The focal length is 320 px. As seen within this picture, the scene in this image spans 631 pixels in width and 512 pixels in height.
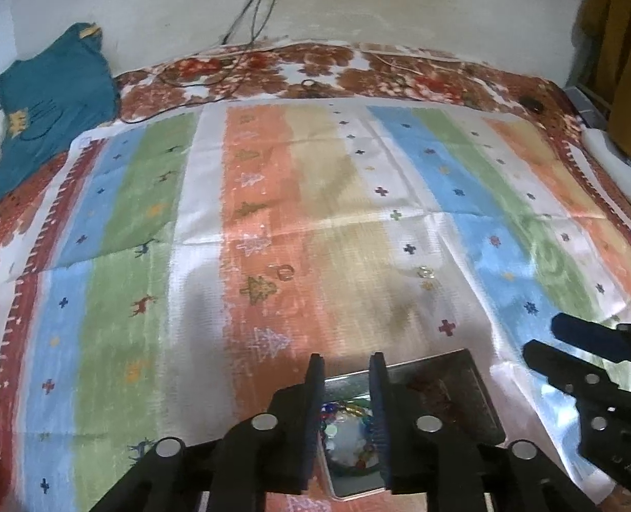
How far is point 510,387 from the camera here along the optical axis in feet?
0.838

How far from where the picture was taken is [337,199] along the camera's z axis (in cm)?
44.3

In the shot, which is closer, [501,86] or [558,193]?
[558,193]

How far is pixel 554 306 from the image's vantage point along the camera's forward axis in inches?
13.44

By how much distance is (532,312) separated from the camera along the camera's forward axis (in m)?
0.331

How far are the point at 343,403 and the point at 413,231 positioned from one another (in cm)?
24.7

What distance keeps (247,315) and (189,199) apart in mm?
217

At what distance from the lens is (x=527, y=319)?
12.72 inches

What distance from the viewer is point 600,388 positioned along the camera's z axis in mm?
86

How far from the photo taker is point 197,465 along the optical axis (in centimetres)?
6.2

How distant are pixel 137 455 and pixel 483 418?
30.4 cm

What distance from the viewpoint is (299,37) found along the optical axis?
2.708 ft

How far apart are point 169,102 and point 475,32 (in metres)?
1.013

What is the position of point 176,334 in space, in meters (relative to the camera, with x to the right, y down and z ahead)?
(-0.147, 0.078, 0.298)

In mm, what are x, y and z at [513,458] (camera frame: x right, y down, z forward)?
(46, 47, 51)

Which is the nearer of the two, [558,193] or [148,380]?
[148,380]

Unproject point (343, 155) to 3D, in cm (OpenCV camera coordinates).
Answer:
(4.6, -17.4, 52.3)

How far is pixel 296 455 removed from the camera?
66 millimetres

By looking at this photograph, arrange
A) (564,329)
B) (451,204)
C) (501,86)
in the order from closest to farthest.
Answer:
(564,329)
(451,204)
(501,86)

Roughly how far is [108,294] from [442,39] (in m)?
1.166

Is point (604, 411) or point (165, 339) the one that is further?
point (165, 339)

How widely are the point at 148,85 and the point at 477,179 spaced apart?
868mm

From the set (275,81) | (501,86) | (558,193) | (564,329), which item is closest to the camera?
(564,329)
